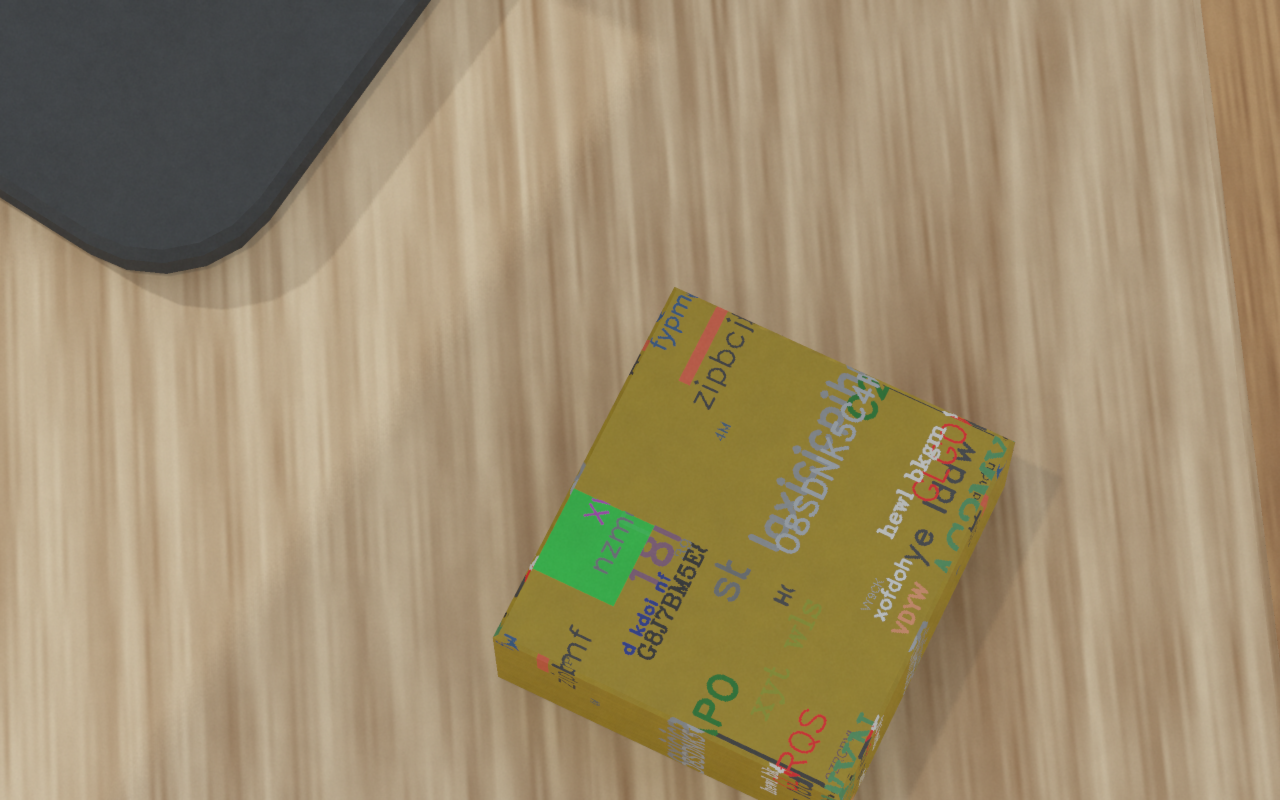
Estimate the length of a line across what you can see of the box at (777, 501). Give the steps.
Physical span ~ 8.1 cm
Edges: (657, 751), (844, 364)
Span in the image = sqrt((844 - 657)**2 + (751 - 364)**2) = 430 px
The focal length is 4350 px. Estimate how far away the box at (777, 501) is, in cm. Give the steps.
Depth = focal length * physical span / span in the image = 4350 * 8.1 / 430 = 81.9 cm
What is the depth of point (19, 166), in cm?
85.3
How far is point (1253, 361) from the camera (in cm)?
150.8
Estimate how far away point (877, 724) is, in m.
0.796
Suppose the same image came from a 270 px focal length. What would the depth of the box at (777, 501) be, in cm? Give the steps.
Depth = focal length * physical span / span in the image = 270 * 8.1 / 430 = 5.1 cm
